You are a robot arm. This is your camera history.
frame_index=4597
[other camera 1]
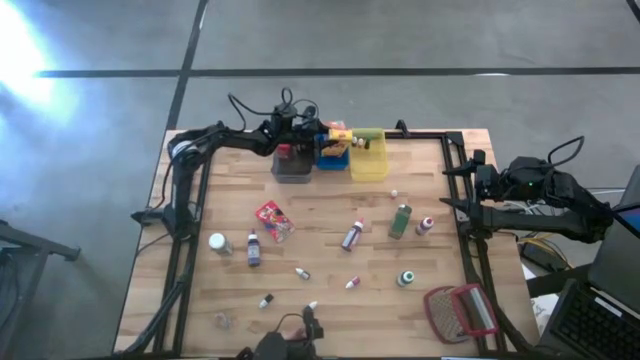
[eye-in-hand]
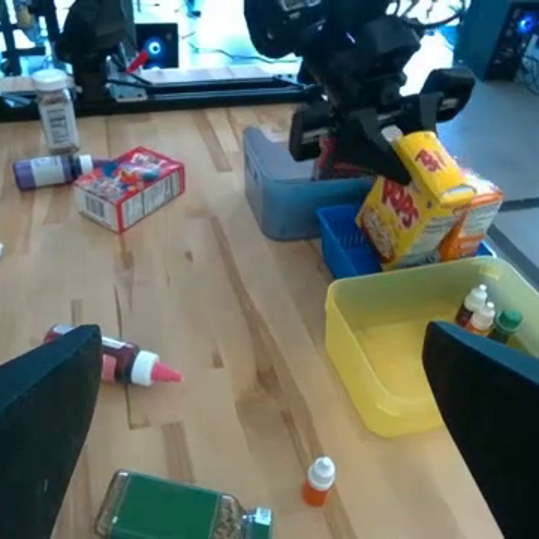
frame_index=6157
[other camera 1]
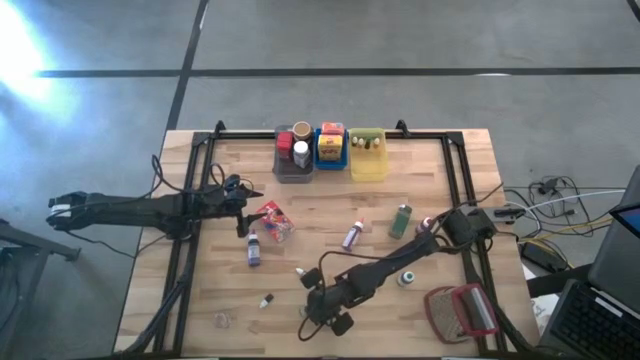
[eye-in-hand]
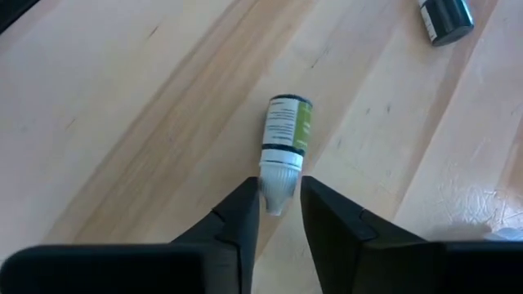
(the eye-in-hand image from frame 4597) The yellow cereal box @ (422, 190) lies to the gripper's right.
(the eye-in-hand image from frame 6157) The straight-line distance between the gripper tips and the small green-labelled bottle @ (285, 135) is two centimetres.
